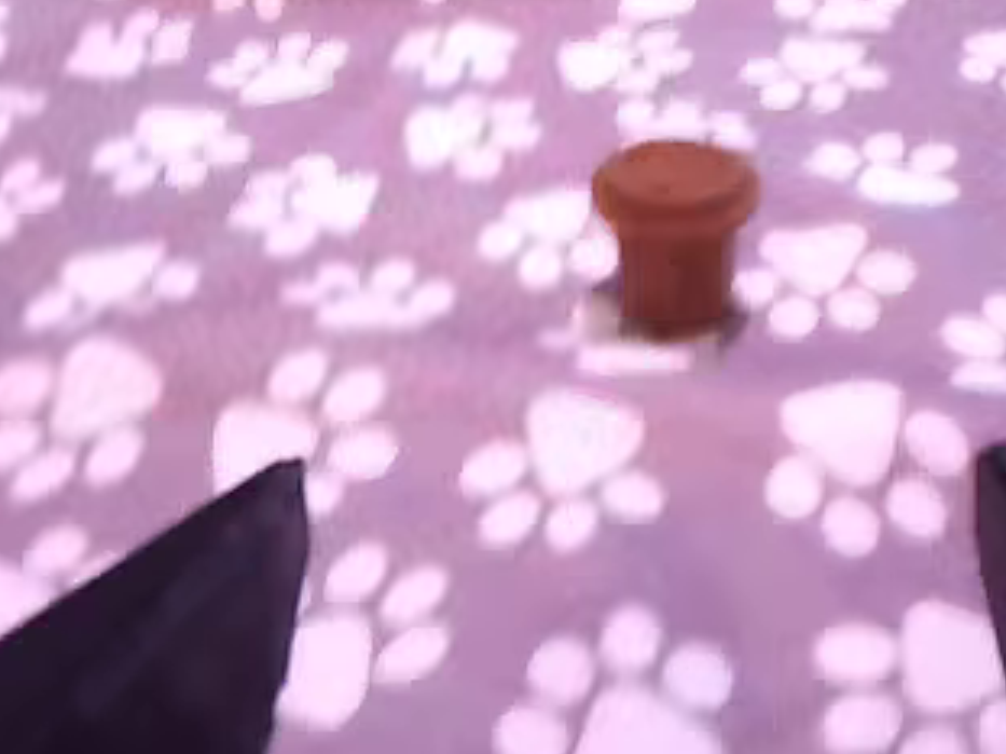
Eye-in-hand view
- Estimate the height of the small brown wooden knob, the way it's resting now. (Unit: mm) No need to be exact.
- approx. 29 mm
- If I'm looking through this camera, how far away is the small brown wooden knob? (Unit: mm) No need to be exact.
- approx. 253 mm
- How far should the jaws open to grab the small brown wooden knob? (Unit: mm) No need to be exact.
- approx. 23 mm
